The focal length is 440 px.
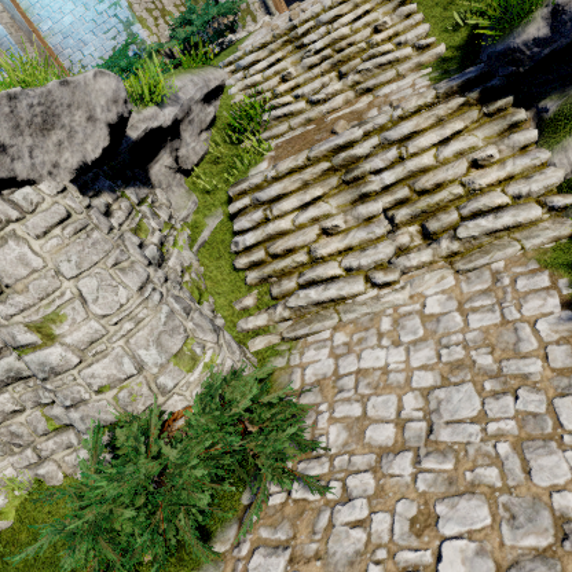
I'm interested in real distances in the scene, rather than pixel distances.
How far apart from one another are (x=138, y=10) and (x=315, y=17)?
16.0 ft

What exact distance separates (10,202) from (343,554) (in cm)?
468

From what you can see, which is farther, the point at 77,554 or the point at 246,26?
the point at 246,26

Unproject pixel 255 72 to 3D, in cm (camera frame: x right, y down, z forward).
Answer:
(-66, -489, 993)

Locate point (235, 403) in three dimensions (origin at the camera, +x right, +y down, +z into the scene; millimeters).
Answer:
(-494, 1215, 4761)

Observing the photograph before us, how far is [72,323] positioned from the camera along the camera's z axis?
496 centimetres

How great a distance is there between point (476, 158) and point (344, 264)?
238 centimetres

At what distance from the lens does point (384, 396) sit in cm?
478

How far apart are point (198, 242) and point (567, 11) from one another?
20.4ft

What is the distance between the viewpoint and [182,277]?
685 centimetres

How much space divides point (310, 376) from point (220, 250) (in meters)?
3.03

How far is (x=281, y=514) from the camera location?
4.30m

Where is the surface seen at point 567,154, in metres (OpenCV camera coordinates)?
(3.62, -1.69, 5.20)

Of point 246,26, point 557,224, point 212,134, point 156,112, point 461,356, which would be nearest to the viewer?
point 461,356

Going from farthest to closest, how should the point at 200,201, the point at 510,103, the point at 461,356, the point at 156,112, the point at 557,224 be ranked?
the point at 200,201
the point at 156,112
the point at 510,103
the point at 557,224
the point at 461,356

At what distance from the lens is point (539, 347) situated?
4271 millimetres

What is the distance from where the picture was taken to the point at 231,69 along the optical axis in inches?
405

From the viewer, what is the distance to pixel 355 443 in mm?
4511

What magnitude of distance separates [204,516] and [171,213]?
16.2ft

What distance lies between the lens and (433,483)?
12.5 feet

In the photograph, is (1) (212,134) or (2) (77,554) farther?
(1) (212,134)

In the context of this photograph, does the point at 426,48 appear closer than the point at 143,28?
Yes

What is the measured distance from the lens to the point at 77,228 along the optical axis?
5.09 metres
